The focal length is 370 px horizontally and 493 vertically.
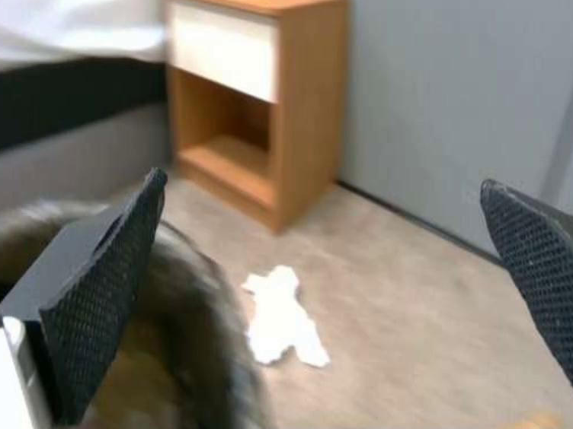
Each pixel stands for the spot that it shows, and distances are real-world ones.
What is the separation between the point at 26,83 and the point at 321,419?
82.0 cm

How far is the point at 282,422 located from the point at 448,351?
35.5 cm

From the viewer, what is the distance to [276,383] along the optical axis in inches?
26.54

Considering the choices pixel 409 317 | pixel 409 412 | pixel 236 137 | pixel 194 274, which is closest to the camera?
pixel 194 274

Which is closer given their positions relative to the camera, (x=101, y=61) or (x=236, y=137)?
(x=101, y=61)

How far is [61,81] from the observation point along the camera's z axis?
0.879 meters

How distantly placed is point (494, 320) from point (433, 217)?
277 millimetres

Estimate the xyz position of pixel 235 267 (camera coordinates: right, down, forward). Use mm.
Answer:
(-121, 94, 889)

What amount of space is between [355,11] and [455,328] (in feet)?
2.152

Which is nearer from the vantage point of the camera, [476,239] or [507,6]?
[507,6]

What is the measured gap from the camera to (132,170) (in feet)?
3.698

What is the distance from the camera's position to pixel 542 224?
0.290 feet

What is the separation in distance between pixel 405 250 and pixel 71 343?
95.4cm

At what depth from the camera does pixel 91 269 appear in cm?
8.2

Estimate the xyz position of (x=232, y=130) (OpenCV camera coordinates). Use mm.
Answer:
(-183, -214, 1259)

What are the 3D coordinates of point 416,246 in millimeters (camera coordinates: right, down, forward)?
(344, 63, 980)

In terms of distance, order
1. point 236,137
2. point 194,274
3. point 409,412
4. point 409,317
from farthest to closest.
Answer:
point 236,137
point 409,317
point 409,412
point 194,274

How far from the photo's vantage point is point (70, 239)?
93mm

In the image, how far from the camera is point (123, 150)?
1.073 meters

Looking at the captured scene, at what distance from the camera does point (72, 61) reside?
88.4cm

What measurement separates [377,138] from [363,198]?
0.149 meters

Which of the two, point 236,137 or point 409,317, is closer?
point 409,317

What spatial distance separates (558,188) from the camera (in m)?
0.802
